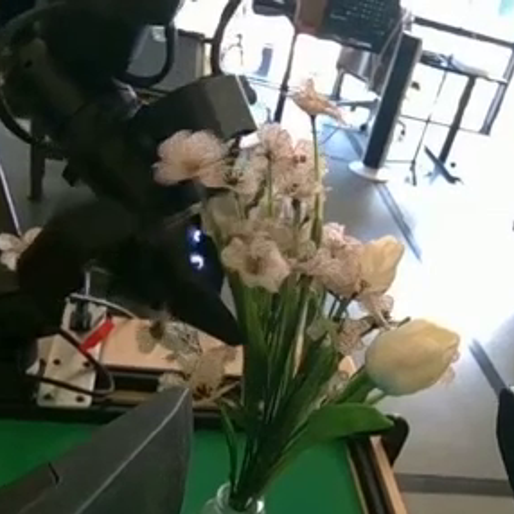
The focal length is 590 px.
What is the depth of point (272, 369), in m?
0.34
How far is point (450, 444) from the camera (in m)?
1.97
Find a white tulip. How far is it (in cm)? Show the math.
Position in the image: (414, 356)
Opposite edges: (369, 376), (459, 336)
Span in the image = √((459 − 369)² + (376 − 336)²) = 98 px
Actual span ≈ 4.7 cm
Depth = focal length × actual span ÷ span in the image = 590 × 4.7 ÷ 98 = 28.3 cm
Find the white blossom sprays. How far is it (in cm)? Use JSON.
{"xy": [274, 236], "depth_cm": 30.9}
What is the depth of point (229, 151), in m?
0.31
